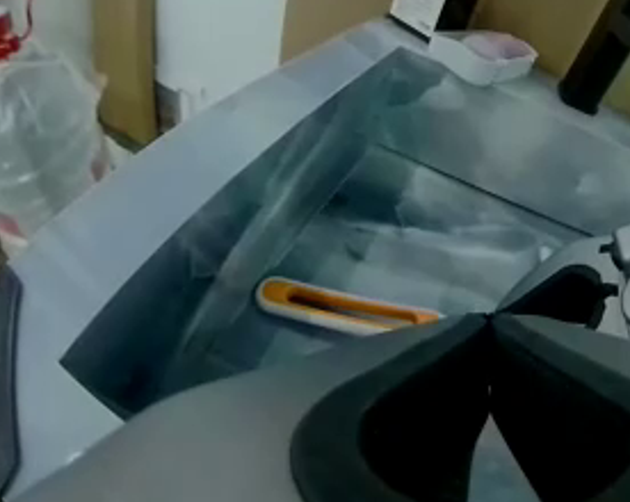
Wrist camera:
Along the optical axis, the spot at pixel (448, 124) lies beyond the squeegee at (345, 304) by 0.060 metres.
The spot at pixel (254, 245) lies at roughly 0.240 metres from the camera.
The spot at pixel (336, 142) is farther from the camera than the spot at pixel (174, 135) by 0.093 metres.
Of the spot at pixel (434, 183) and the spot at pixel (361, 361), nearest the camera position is the spot at pixel (361, 361).
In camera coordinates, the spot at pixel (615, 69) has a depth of 0.216 metres.
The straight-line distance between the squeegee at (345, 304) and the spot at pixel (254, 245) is 0.078 metres.
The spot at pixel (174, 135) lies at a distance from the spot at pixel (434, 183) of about 0.277 metres.
